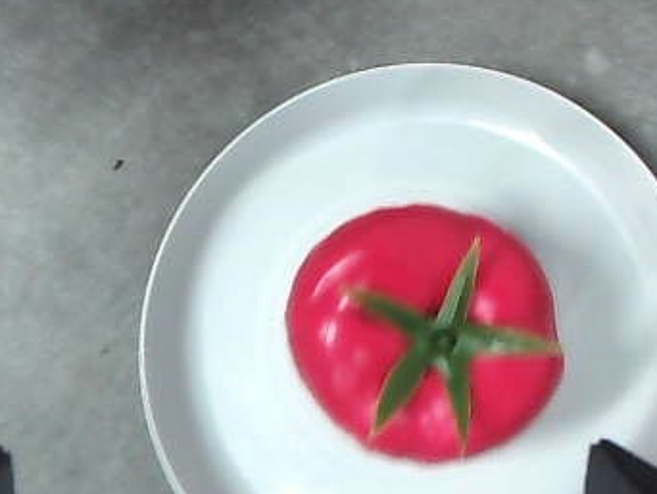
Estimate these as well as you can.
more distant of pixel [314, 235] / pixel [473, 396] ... pixel [314, 235]
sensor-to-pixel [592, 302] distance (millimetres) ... 283
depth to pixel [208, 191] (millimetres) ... 322
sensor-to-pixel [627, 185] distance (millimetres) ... 283
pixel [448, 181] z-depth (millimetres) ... 308
